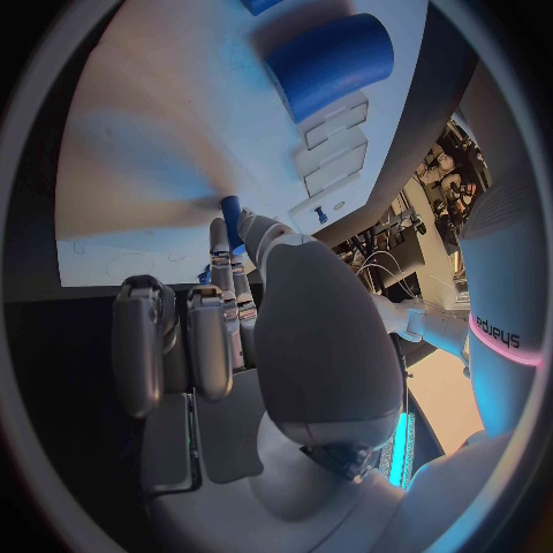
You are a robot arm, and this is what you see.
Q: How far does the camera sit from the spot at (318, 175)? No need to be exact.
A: 13 centimeters
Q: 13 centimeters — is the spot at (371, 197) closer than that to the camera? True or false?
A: false
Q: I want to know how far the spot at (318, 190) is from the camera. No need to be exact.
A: 15 centimeters
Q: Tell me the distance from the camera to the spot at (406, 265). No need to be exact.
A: 116 centimeters
